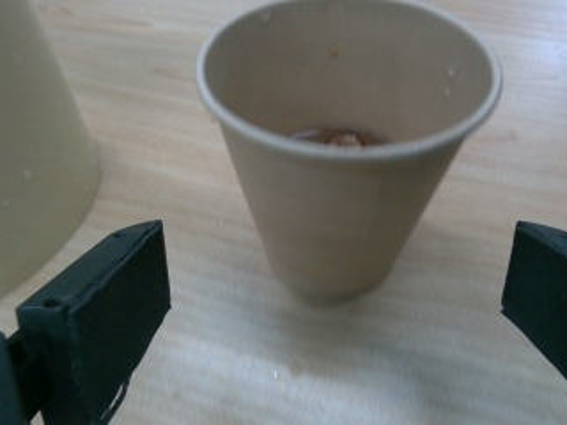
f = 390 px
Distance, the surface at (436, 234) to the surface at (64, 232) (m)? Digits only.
0.155
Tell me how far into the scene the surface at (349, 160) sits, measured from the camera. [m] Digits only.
0.080
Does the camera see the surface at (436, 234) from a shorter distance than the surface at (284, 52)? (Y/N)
N
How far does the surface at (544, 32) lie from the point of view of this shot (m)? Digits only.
0.256
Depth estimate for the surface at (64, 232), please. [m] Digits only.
0.163
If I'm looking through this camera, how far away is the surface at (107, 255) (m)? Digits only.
0.072
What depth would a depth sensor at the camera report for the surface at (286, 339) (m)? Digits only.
0.135
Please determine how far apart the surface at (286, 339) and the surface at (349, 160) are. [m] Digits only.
0.079
